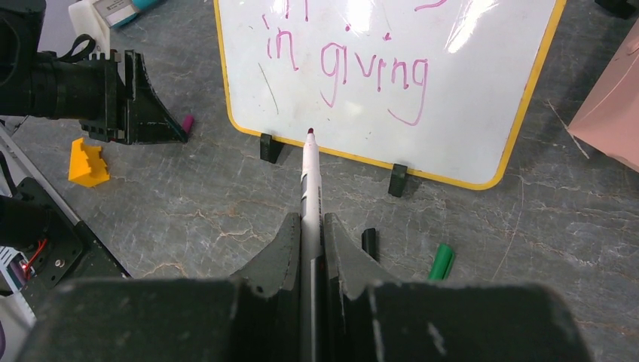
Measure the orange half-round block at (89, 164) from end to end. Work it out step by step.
Physical size ≈ 6.0 cm
Edge pixels: (89, 145), (89, 186)
Size in the image = 186 - 145 = 41 px
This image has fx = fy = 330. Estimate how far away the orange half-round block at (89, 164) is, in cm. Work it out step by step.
Distance from the camera = focal length * physical size / size in the image = 330 * 6.0 / 41 = 48.3 cm
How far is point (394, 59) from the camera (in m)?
0.272
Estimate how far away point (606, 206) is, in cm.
27.4
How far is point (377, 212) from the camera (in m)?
0.332
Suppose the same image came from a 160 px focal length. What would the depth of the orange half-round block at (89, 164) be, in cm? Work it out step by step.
Distance from the camera = focal length * physical size / size in the image = 160 * 6.0 / 41 = 23.4 cm
